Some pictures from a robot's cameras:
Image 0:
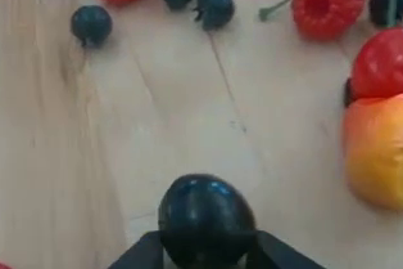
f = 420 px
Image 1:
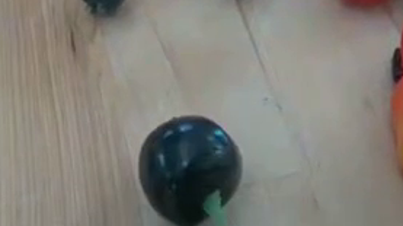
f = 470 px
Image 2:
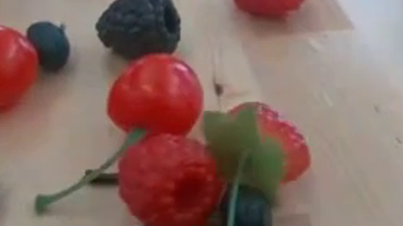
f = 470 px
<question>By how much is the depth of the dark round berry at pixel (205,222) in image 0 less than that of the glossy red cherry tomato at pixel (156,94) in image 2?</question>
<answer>0.9 inches</answer>
